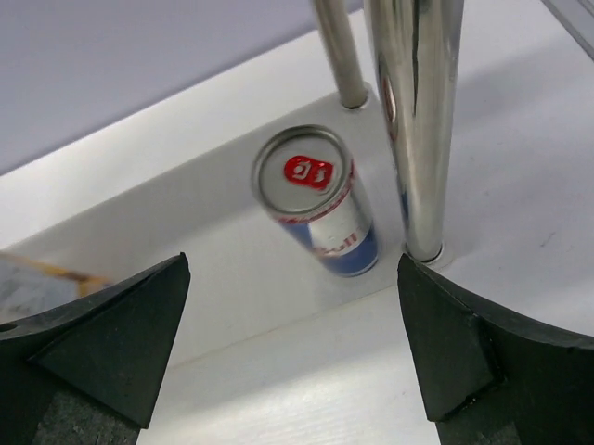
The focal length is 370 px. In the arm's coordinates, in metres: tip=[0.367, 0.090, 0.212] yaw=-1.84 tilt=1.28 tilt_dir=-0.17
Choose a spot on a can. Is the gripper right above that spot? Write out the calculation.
Can: pixel (306, 184)
Going straight down, the gripper lands at: (373, 323)
Offset right in the image: about 0.003 m
Offset up in the image: about 0.043 m
Image right, in the arm's axes = (cos(yaw), sin(yaw)) = (cos(-1.84), sin(-1.84)) = (-0.266, -0.964)
Image up, in the arm's axes = (-sin(yaw), cos(yaw)) = (0.964, -0.266)
Move = offset right * image right + offset up * image up = 0.003 * (-0.266, -0.964) + 0.043 * (0.964, -0.266) = (0.041, -0.014) m
New position = tip + move = (0.367, 0.090) + (0.041, -0.014) = (0.408, 0.076) m
Distance to move = sqrt(0.041^2 + (-0.014)^2) = 0.043 m
Lined up (within 0.02 m)? 0.043 >= 0.02, so no
